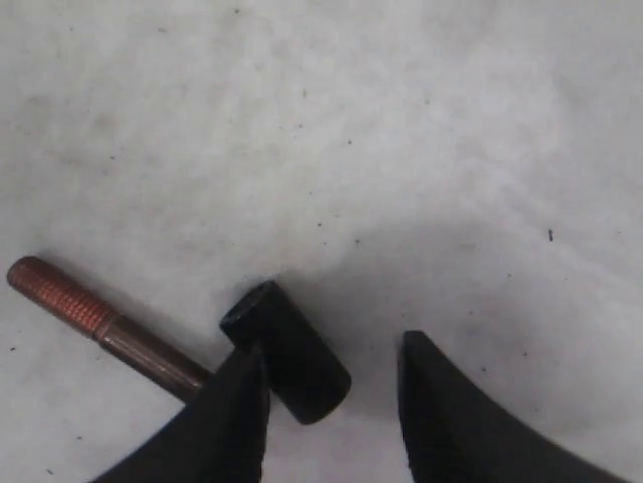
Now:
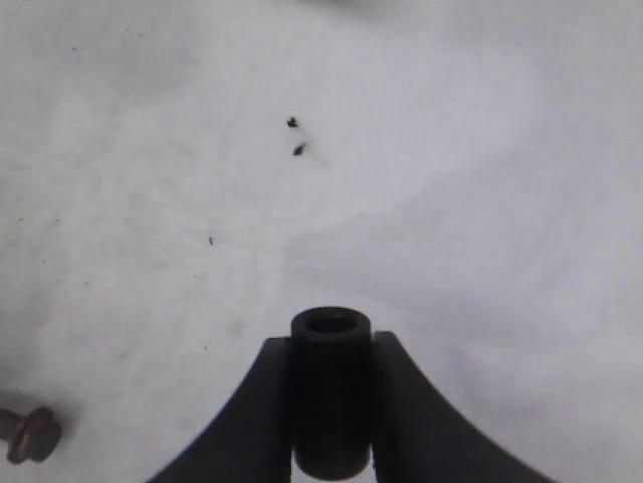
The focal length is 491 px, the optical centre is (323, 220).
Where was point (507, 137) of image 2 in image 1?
out of view
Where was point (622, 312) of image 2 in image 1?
out of view
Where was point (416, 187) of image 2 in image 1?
out of view
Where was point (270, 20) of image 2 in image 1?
out of view
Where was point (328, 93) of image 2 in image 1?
out of view
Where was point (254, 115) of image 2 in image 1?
out of view
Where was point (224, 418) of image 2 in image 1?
on the gripper
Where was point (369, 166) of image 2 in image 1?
out of view
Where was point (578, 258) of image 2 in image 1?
out of view
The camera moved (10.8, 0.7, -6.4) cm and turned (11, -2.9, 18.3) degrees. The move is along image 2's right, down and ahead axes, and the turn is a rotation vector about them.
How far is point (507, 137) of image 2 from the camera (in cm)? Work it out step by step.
Match in image 1: out of view, so can't triangulate
Depth by eye ≈ 18.2 cm
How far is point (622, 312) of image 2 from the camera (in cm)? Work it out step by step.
Match in image 1: out of view, so can't triangulate
Depth by eye ≈ 18.9 cm
